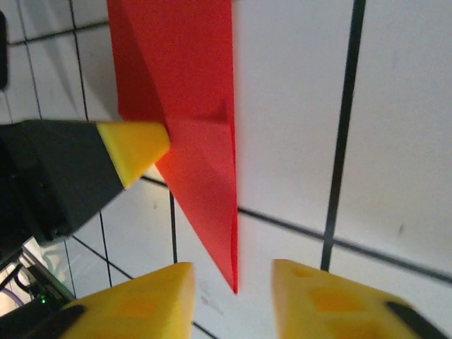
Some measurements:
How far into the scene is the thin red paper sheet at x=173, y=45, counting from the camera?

Approx. 146 millimetres.

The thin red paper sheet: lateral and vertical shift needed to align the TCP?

Left 30 millimetres, up 67 millimetres.

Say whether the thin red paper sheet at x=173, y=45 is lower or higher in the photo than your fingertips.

Higher.

